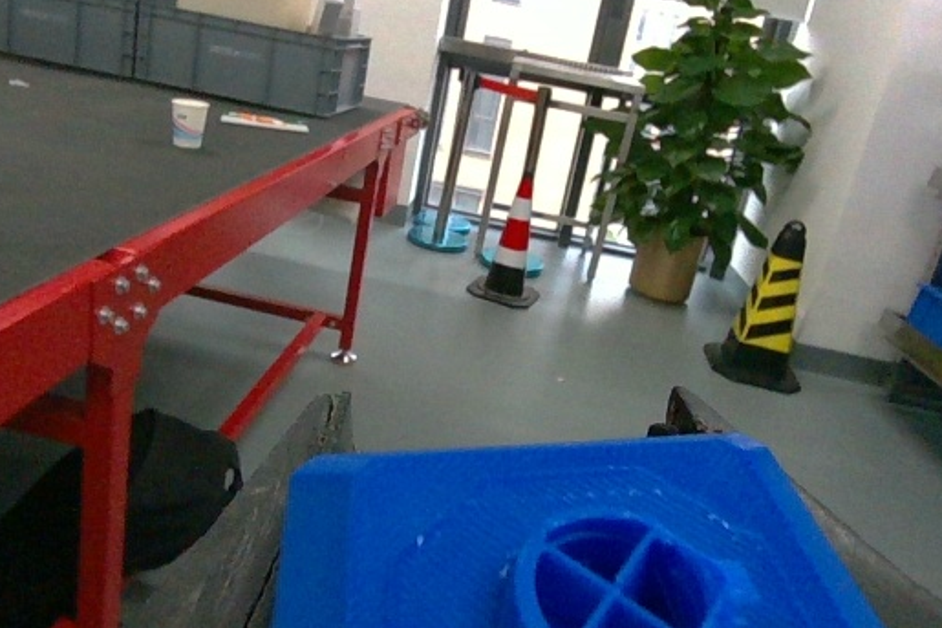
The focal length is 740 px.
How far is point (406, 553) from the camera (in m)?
0.061
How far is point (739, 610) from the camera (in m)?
0.059
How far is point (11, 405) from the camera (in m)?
0.707
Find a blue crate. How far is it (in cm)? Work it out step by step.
Pixel: (652, 548)
Opposite edges: (282, 546), (829, 546)
Size in pixels = 829 - 282 = 547 px
True size ≈ 4.7 cm
Distance = focal length * true size / size in pixels = 740 * 4.7 / 547 = 6.4 cm
